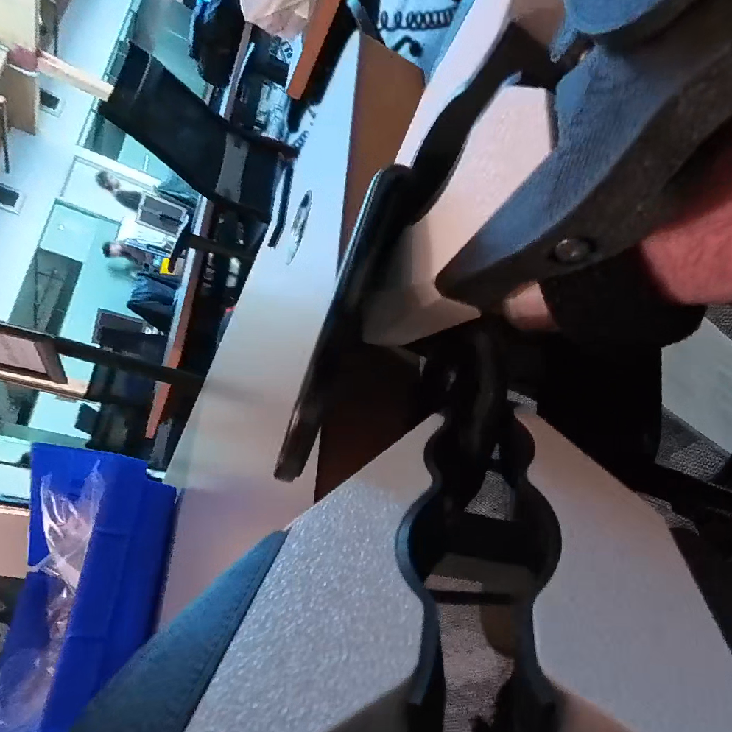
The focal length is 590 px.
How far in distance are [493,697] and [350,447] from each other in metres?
1.25

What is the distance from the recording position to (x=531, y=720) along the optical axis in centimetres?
6.5

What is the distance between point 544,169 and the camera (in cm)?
10.1

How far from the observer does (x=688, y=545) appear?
80 millimetres

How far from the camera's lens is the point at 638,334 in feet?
0.40

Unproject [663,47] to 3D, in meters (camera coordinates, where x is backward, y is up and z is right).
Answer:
(-0.081, 0.041, 0.040)

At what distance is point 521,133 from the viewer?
110 millimetres

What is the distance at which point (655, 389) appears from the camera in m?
0.14

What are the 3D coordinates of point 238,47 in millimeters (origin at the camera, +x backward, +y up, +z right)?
(-3591, 1567, -589)

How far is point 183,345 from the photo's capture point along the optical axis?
2505 mm

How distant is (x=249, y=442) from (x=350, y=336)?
0.532 feet

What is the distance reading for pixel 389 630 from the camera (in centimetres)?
7.3

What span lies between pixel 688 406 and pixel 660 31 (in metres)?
0.40

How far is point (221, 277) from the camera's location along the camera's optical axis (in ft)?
8.75

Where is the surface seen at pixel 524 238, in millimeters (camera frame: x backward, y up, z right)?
(-101, 20, 27)
